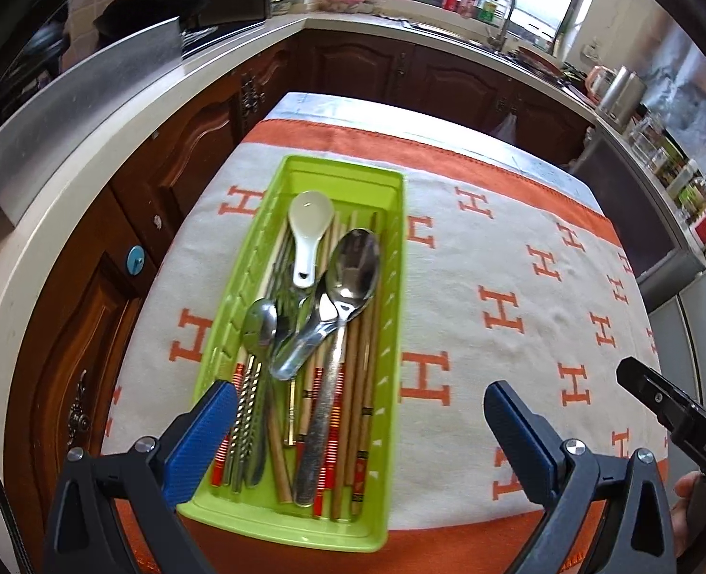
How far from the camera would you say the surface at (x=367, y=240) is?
Approximately 22.8 cm

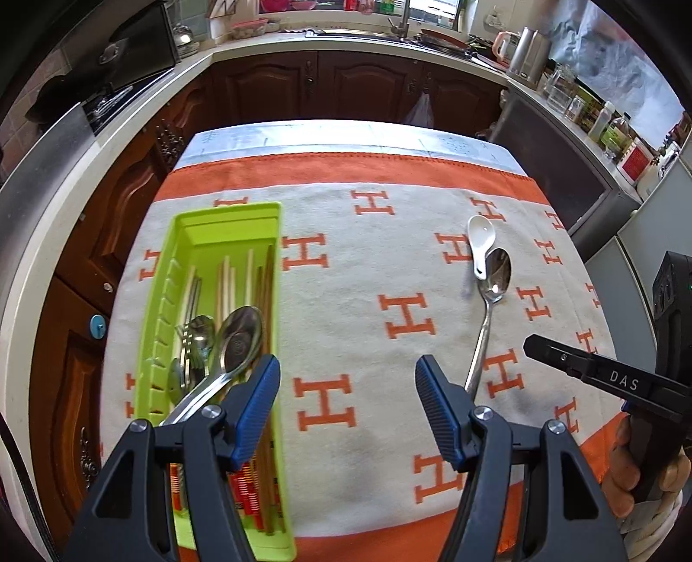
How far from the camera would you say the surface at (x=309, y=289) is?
Approximately 25.3 cm

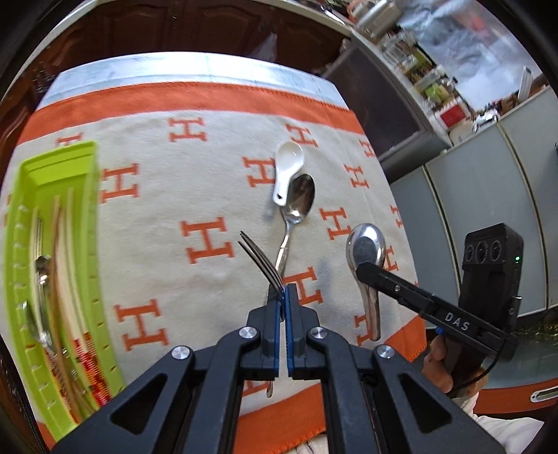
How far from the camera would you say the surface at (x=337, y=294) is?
Approximately 25.8 cm

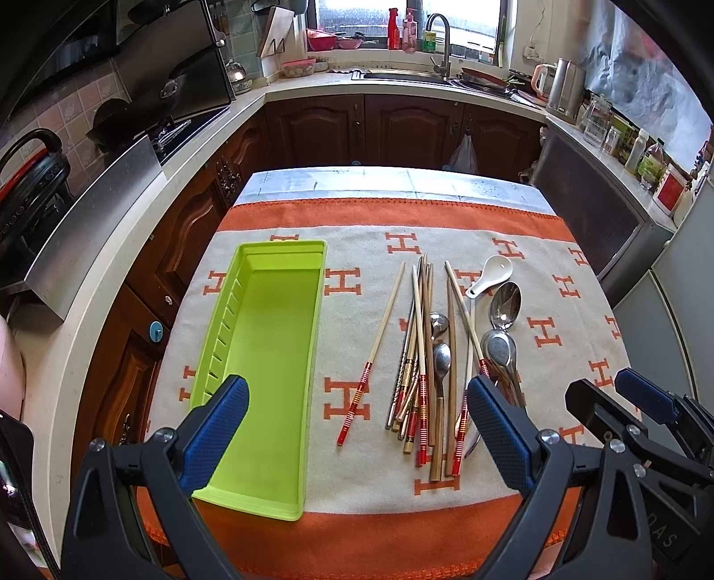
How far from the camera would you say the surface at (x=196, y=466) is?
Approximately 6.5 cm

